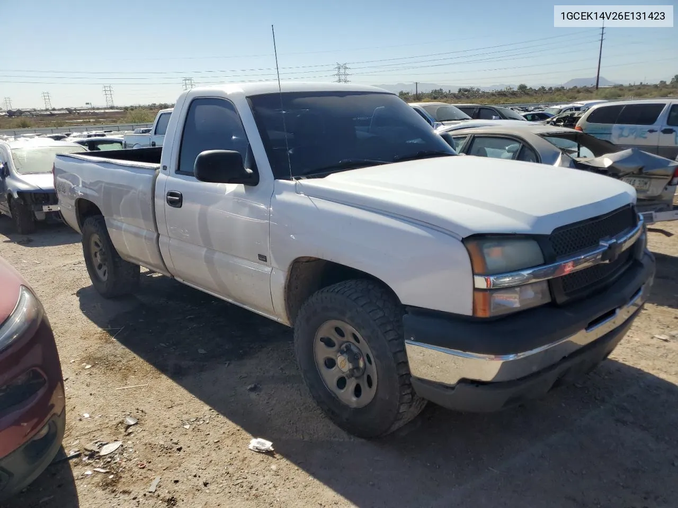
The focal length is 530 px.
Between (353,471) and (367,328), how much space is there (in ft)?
2.60

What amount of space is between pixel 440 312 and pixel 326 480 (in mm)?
1104

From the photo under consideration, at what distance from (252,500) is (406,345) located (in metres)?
1.11

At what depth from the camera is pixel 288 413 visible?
3377 mm

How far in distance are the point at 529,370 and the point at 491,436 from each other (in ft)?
2.81

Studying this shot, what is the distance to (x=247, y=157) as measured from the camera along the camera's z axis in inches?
136

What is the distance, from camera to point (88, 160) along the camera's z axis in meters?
5.25

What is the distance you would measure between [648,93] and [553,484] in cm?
5669

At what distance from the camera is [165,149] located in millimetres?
4098

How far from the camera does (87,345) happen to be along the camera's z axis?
4.54 metres

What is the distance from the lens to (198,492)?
271 cm

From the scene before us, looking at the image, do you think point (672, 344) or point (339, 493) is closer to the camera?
point (339, 493)

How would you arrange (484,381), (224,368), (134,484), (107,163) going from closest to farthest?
(484,381)
(134,484)
(224,368)
(107,163)

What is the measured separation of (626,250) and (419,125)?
180cm

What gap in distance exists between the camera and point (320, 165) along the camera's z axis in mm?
3338

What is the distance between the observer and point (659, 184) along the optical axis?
19.6ft

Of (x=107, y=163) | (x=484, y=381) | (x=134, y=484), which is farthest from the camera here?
(x=107, y=163)

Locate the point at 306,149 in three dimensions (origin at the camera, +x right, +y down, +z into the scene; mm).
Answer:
(-209, -672, 3389)

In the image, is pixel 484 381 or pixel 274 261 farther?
pixel 274 261

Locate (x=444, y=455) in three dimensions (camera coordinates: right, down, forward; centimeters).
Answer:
(58, 111, 290)

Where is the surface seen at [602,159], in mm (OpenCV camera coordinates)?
(2944, -1062, 5891)

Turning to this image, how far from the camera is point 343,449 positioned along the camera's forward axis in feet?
9.78

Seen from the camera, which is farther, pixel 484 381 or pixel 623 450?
pixel 623 450
